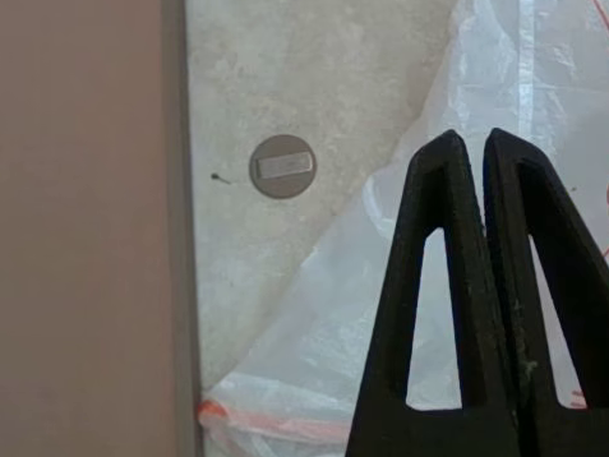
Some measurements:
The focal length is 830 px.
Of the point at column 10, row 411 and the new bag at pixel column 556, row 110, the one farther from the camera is the new bag at pixel column 556, row 110.
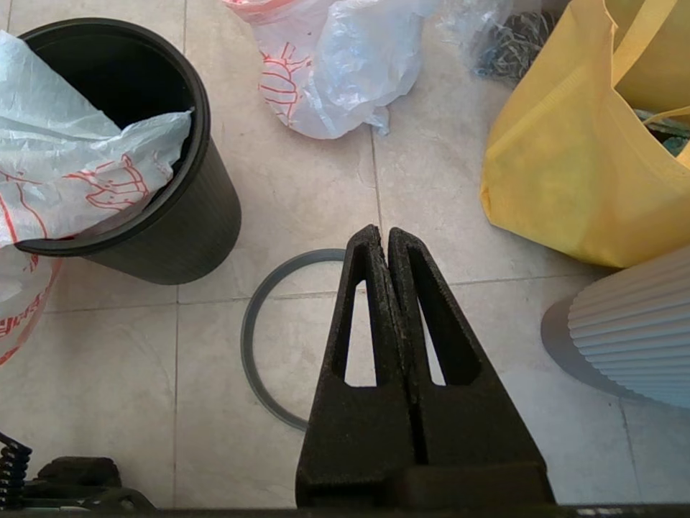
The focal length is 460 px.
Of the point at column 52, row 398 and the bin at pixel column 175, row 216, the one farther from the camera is the point at column 52, row 398.
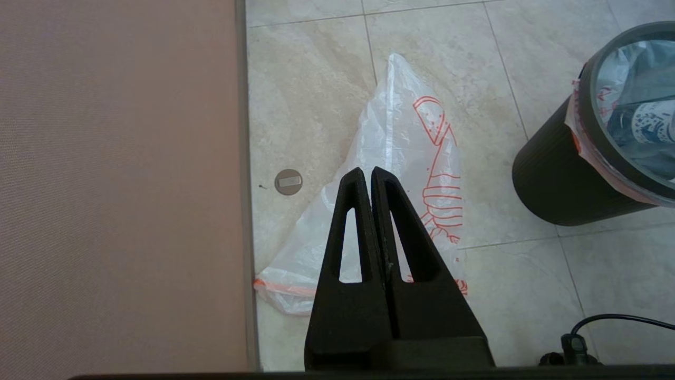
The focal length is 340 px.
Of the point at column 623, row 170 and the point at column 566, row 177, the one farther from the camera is the point at column 566, row 177.
